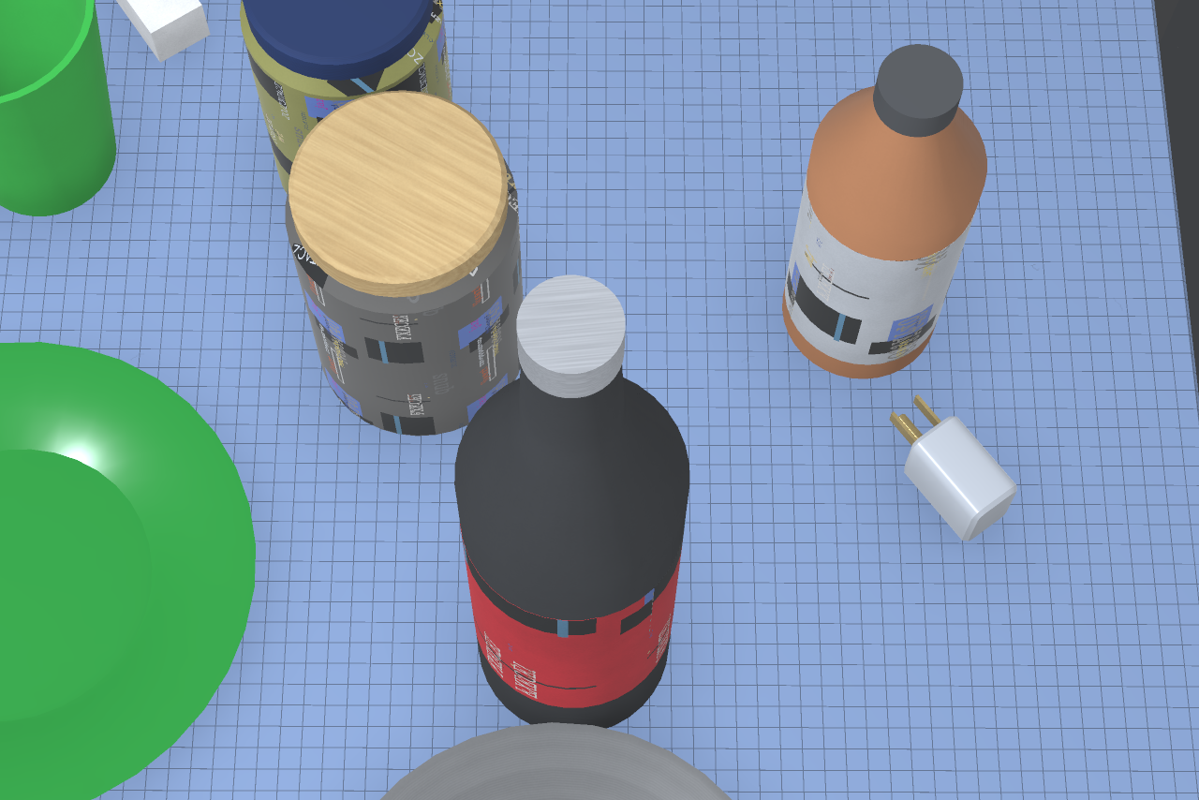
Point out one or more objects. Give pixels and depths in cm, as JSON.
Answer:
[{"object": "bottle", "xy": [572, 517], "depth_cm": 68.2}]

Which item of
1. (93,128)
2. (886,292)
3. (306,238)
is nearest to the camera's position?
(306,238)

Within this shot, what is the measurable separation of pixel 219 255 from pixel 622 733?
275mm

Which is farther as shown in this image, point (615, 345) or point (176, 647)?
point (176, 647)

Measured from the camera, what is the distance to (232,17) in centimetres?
100.2

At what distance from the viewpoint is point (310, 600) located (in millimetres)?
896

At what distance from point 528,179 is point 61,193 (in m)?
0.20

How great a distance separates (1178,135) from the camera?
154.5 cm

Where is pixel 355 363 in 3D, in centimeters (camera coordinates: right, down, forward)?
(-9.4, -1.4, 86.3)

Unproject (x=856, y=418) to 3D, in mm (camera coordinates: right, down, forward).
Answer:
(107, 8, 929)

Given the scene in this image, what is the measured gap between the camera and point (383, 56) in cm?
83.6

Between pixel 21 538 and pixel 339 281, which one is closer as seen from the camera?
pixel 339 281

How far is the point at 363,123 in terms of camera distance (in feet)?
2.68

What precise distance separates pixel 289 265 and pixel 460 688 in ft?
0.66

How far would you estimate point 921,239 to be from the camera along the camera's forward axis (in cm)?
81.9

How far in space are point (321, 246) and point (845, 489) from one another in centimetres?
25.0

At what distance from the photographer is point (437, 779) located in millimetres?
847

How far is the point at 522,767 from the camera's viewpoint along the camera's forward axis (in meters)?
0.85
